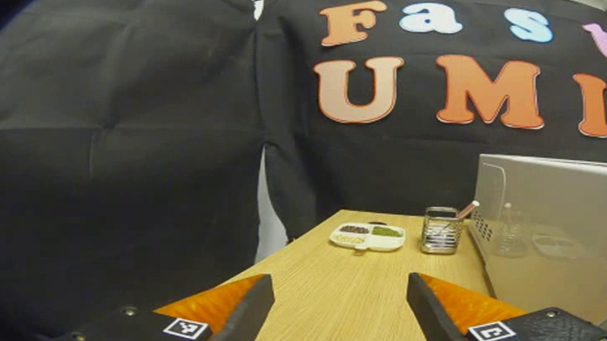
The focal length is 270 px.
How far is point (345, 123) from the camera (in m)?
0.935
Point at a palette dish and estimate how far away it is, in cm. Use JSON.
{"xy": [359, 235], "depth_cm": 58.9}
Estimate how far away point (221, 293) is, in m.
0.116
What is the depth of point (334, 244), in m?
0.555
